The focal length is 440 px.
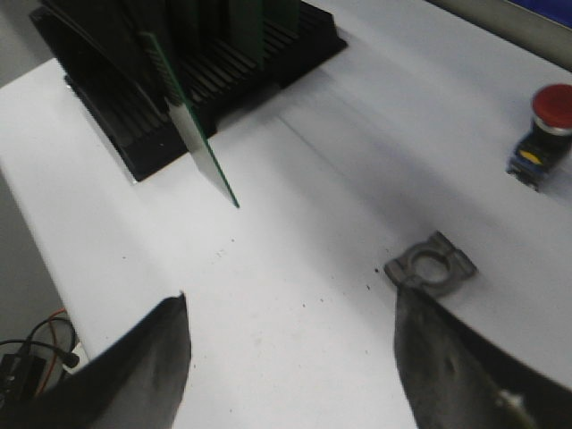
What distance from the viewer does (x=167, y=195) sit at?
1.346ft

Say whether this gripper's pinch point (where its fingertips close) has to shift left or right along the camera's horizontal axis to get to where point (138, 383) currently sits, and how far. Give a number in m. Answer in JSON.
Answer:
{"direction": "left", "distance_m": 0.030}

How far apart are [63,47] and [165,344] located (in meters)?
0.468

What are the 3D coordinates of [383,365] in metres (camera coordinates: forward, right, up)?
(0.299, 0.068, -0.109)

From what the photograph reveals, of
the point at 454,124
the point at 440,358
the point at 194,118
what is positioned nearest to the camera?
the point at 440,358

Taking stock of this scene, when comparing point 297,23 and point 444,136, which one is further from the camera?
point 297,23

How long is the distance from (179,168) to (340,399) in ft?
0.831

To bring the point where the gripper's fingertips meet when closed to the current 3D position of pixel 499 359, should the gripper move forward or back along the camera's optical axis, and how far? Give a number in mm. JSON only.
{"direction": "back", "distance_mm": 38}

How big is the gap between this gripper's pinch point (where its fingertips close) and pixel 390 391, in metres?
0.207

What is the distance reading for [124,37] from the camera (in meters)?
0.179

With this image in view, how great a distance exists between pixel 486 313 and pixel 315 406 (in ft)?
0.440

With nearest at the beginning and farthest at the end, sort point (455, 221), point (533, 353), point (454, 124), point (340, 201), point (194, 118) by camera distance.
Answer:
point (194, 118) → point (533, 353) → point (455, 221) → point (340, 201) → point (454, 124)

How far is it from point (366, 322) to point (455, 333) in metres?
0.238

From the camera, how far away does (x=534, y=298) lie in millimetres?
308

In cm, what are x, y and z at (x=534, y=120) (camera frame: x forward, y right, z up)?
(31.7, 18.0, 6.0)

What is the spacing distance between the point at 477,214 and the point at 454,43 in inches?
8.23

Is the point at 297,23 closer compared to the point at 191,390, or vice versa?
the point at 191,390

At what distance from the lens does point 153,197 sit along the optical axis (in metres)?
0.411

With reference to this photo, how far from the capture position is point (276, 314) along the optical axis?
1.085 ft

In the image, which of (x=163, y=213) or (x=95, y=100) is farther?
(x=95, y=100)

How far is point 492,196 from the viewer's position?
0.357 metres

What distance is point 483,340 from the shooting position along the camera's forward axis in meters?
0.086

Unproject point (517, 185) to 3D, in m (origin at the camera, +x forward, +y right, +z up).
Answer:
(0.358, 0.190, 0.015)

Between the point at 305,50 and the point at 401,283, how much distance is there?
0.873 feet

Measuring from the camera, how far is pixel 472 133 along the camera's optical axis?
39.4cm

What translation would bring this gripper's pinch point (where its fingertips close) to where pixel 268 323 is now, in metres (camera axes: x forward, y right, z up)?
(0.211, -0.014, -0.056)

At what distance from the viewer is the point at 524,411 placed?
6.3 centimetres
